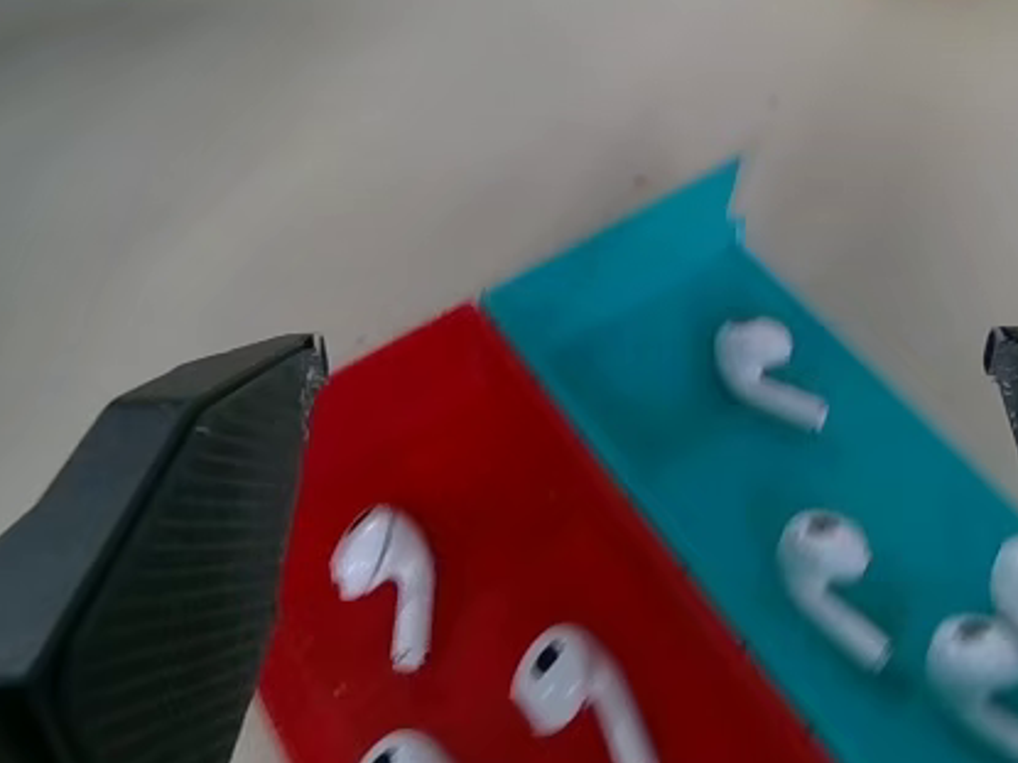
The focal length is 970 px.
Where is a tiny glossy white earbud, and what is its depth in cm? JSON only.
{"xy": [378, 550], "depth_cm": 19.7}
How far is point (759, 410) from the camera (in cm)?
22.7
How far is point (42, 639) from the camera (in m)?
0.055
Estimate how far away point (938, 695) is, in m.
0.183
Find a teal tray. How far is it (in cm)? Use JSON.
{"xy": [614, 322], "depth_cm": 23.9}
